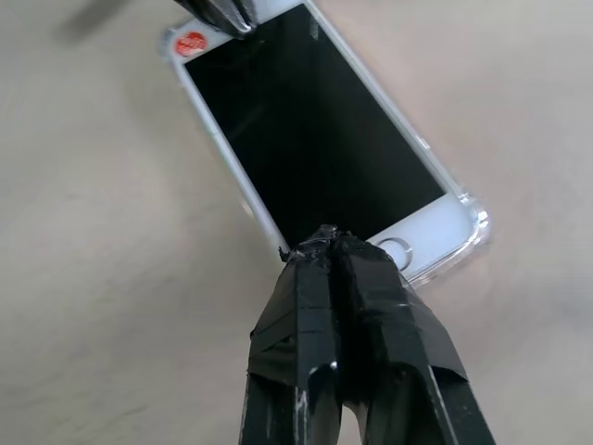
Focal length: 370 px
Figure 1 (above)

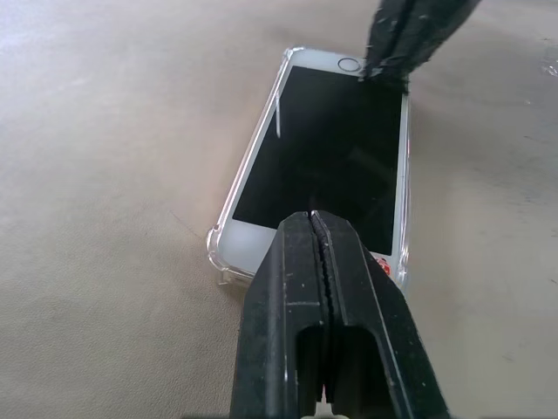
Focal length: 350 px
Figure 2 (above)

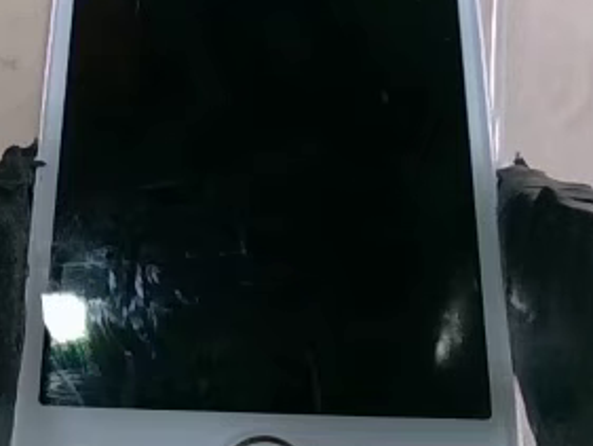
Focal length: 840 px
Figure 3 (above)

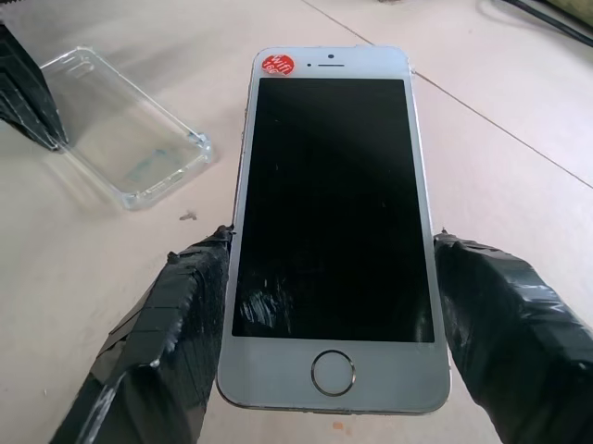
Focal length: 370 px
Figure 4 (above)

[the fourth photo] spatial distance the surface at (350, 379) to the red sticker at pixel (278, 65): 10.4 cm
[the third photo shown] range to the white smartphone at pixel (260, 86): 10.1 cm
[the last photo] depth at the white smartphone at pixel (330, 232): 10.1 cm
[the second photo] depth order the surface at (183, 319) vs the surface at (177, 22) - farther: the surface at (177, 22)
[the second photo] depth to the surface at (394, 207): 11.8 cm
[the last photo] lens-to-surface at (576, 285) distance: 18.0 cm
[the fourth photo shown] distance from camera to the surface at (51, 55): 24.8 cm
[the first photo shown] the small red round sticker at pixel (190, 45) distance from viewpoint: 12.7 cm
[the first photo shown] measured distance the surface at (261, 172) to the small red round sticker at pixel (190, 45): 5.5 cm
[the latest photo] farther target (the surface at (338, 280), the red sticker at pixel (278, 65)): the red sticker at pixel (278, 65)
